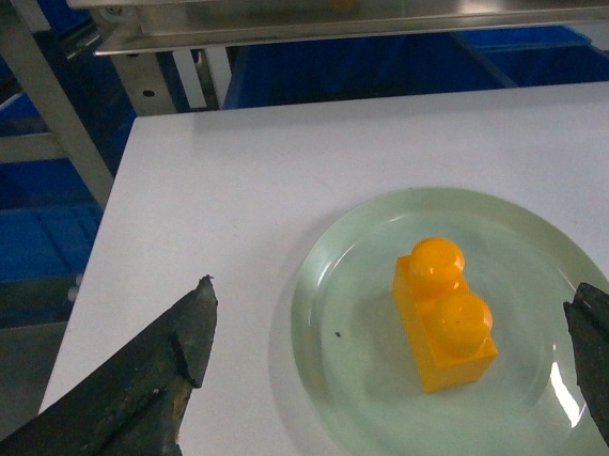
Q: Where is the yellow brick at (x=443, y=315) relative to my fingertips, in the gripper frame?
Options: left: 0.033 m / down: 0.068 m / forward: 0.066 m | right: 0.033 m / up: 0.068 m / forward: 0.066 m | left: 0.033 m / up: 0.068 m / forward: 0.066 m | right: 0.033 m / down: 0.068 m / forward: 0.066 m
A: right: 0.033 m / down: 0.068 m / forward: 0.066 m
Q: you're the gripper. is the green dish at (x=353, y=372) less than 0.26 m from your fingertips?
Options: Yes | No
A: Yes
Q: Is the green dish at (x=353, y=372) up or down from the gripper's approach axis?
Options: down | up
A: down
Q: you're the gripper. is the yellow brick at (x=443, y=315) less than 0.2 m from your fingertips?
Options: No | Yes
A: Yes
